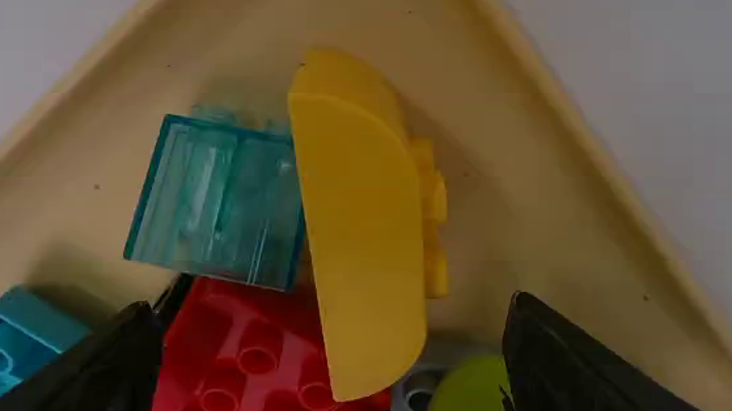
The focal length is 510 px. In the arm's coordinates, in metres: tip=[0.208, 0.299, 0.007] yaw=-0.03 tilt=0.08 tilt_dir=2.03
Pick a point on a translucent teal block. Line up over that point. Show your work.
Translucent teal block: pixel (219, 210)
Going straight down, the gripper lands at: (331, 315)
Offset right in the image ≈ -0.023 m
Offset up in the image ≈ 0.016 m
Image right, in the arm's axes = (cos(yaw), sin(yaw)) = (cos(-0.03), sin(-0.03)) = (1.000, -0.030)
Image up, in the arm's axes = (-sin(yaw), cos(yaw)) = (0.030, 1.000)
Move = offset right * image right + offset up * image up = -0.023 * (1.000, -0.030) + 0.016 * (0.030, 1.000) = (-0.023, 0.017) m
Goal = tip + move = (0.208, 0.299) + (-0.023, 0.017) = (0.185, 0.316) m
Length of the move = sqrt((-0.023)^2 + 0.017^2) = 0.029 m
Lined up before the move (within 0.02 m)? 0.029 >= 0.02, so no
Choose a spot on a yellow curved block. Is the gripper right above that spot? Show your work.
Yellow curved block: pixel (371, 181)
Going straight down, the gripper lands at: (331, 315)
Offset right in the image ≈ 0.007 m
Offset up in the image ≈ 0.028 m
Image right, in the arm's axes = (cos(yaw), sin(yaw)) = (cos(-0.03), sin(-0.03)) = (1.000, -0.030)
Image up, in the arm's axes = (-sin(yaw), cos(yaw)) = (0.030, 1.000)
Move = offset right * image right + offset up * image up = 0.007 * (1.000, -0.030) + 0.028 * (0.030, 1.000) = (0.008, 0.028) m
Goal = tip + move = (0.208, 0.299) + (0.008, 0.028) = (0.216, 0.327) m
Length of the move = sqrt(0.008^2 + 0.028^2) = 0.029 m
Lined up (within 0.02 m)? 0.029 >= 0.02, so no
